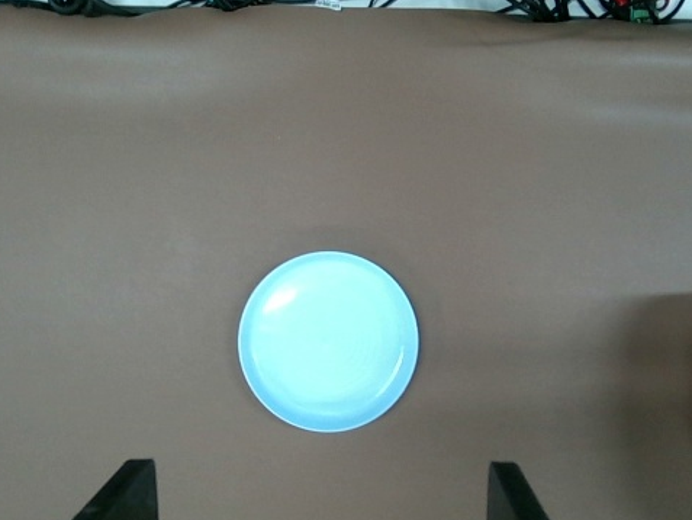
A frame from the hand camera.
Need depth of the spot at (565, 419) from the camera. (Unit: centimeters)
59.3 centimeters

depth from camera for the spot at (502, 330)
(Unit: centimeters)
60.1 centimeters

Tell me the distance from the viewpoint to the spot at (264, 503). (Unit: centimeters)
58.1 centimeters

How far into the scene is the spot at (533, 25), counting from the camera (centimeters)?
63.7 centimeters

